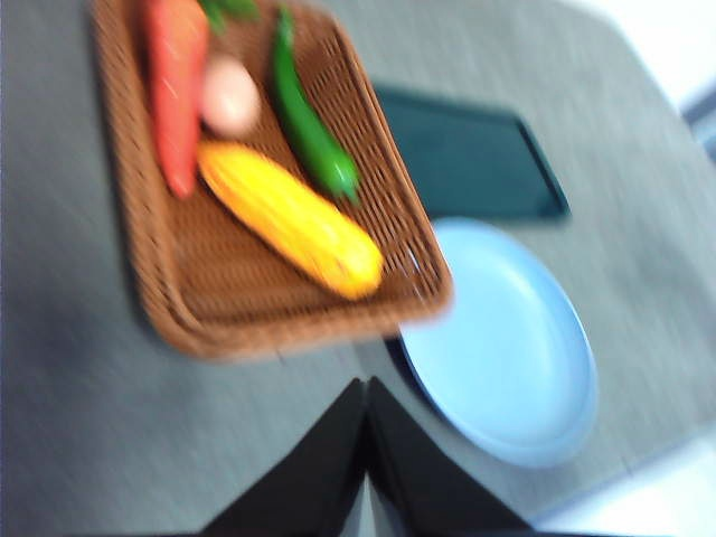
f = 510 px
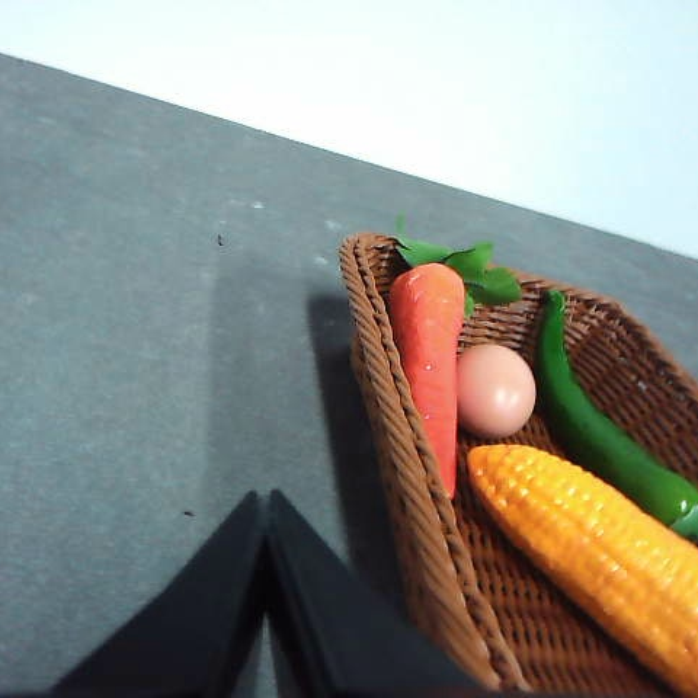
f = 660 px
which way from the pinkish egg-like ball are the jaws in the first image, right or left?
right
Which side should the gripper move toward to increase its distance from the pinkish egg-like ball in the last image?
left
